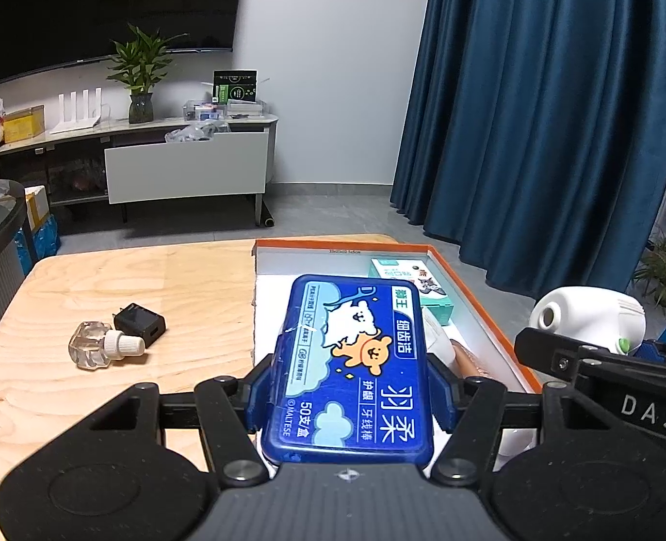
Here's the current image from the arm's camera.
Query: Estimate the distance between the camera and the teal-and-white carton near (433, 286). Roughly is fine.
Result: It's about 0.41 metres away.
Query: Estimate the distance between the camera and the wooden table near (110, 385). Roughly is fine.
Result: It's about 0.27 metres away.
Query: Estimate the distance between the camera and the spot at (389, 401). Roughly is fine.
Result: It's about 0.12 metres away.
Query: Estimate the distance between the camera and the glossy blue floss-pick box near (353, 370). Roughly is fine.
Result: It's about 0.13 metres away.
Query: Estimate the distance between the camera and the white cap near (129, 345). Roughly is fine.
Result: It's about 0.29 metres away.
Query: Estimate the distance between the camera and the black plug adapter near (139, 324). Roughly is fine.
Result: It's about 0.31 metres away.
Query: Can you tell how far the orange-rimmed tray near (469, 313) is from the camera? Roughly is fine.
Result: I'd say 0.37 metres.
